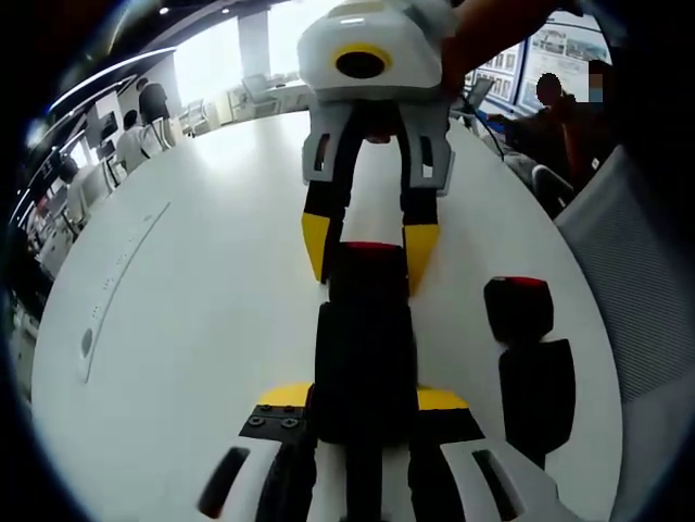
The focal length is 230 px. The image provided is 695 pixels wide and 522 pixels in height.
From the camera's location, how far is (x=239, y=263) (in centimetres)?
17.8

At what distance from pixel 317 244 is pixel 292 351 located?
0.073 meters

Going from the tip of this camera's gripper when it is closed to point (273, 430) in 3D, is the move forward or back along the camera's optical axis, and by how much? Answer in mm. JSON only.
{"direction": "back", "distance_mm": 52}

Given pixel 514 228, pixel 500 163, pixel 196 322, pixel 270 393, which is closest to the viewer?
pixel 270 393

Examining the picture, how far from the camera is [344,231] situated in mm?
200

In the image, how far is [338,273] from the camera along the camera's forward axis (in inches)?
5.84

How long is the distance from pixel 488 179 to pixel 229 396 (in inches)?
15.00

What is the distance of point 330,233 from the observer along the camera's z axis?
0.151 metres

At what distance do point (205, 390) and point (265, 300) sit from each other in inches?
3.17

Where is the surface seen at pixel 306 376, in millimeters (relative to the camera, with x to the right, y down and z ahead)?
(-31, 60, 126)

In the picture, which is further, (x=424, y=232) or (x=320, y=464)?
(x=424, y=232)

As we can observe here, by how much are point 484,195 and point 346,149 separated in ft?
0.656

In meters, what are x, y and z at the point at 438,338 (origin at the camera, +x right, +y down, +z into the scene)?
(0.052, 0.041, 0.141)

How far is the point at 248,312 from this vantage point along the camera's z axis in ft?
0.496

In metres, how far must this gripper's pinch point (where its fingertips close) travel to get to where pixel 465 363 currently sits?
0.067

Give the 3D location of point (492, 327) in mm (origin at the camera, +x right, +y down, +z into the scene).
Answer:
(96, 37, 143)

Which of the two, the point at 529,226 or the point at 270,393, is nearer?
the point at 270,393

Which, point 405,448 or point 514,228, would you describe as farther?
point 514,228

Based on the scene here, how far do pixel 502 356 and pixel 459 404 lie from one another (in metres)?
0.070

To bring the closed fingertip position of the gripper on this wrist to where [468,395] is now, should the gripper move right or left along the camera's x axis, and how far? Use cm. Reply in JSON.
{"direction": "right", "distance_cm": 6.4}

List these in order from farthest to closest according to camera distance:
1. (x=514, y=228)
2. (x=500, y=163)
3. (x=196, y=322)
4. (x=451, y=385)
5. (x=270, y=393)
(x=500, y=163) > (x=514, y=228) > (x=196, y=322) > (x=451, y=385) > (x=270, y=393)

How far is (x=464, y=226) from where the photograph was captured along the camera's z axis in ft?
0.681

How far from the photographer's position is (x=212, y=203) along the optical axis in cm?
23.8

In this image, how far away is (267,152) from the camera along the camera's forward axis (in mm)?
322

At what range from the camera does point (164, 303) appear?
0.152 metres

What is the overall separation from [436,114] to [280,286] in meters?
0.160

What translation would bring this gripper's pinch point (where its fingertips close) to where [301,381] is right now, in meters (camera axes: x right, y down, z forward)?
(-0.038, 0.004, 0.009)
